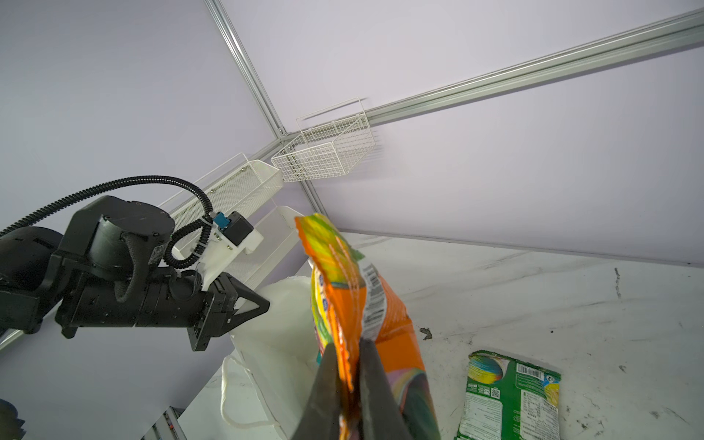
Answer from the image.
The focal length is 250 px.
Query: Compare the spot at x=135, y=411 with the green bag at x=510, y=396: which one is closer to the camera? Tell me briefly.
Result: The green bag at x=510, y=396, by the look of it.
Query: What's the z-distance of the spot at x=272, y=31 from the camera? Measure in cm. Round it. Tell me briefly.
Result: Roughly 68 cm from the viewpoint.
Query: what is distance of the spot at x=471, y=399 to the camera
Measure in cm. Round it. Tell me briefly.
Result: It's 41 cm away.
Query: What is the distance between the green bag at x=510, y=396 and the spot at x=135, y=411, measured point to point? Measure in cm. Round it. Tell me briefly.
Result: ~87 cm
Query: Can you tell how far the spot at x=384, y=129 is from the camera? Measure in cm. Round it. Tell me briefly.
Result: Somewhere near 67 cm.
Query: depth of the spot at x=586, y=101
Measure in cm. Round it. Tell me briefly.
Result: 41 cm from the camera.
